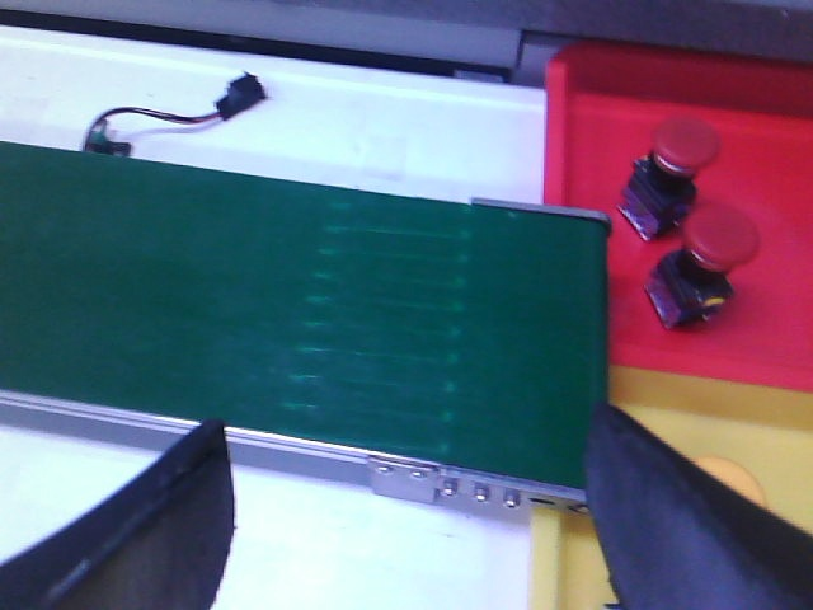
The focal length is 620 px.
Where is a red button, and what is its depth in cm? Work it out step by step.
Location: (720, 235)
Endpoints: (693, 210), (746, 262)
Size in pixels = √((746 − 693)² + (262 − 210)²) = 74 px
Actual size ≈ 3.8 cm
Distance = focal length × actual size / size in pixels = 620 × 3.8 / 74 = 31.8 cm
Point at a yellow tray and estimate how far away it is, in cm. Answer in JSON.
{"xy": [757, 426], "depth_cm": 36.2}
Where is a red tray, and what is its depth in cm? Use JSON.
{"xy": [611, 92], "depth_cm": 48.8}
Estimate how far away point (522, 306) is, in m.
0.326
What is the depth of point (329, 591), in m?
0.325
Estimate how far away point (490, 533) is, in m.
0.338
